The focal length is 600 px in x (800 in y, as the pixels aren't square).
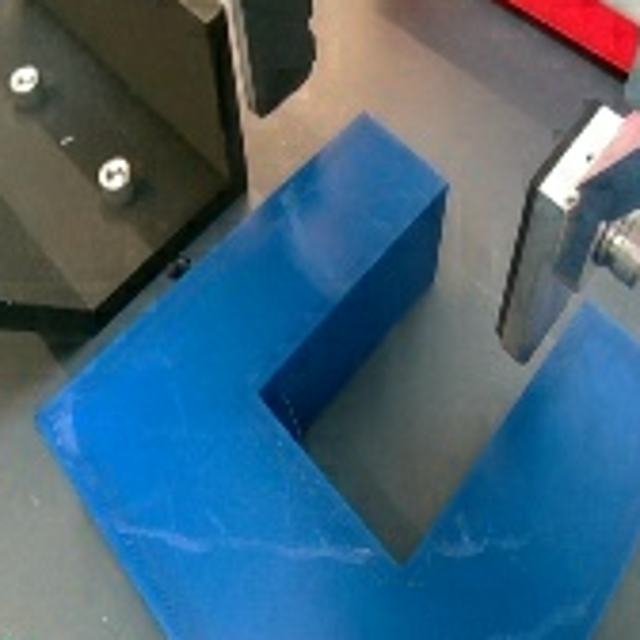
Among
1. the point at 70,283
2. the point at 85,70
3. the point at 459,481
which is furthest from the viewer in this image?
the point at 85,70

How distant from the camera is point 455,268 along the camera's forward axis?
17.6cm

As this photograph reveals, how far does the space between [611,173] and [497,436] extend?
44 millimetres

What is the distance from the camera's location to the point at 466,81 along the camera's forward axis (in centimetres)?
21.3

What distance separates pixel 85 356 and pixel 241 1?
8.3cm

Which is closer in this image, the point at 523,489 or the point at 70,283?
the point at 523,489

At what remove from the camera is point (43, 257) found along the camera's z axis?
0.171 meters

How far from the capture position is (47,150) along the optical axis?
0.635 feet

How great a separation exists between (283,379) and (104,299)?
64 millimetres

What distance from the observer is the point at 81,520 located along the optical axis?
0.147m

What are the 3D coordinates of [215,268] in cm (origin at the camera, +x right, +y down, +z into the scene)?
(-2.4, -0.9, 14.0)

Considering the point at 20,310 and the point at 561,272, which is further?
the point at 20,310

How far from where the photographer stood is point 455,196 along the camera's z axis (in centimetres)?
18.9

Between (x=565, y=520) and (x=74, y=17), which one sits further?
(x=74, y=17)

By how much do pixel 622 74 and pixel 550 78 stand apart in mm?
28

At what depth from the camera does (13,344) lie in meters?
0.169

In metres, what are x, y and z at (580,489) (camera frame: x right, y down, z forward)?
(0.051, 0.025, 0.113)

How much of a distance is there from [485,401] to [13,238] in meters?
0.134

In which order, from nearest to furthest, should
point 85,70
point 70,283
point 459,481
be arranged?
1. point 459,481
2. point 70,283
3. point 85,70

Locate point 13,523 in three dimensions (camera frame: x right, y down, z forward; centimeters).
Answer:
(-7.3, 3.7, 14.7)

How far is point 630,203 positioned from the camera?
0.099 metres

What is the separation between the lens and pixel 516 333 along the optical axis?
0.126 meters

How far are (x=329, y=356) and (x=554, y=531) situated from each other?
0.193ft
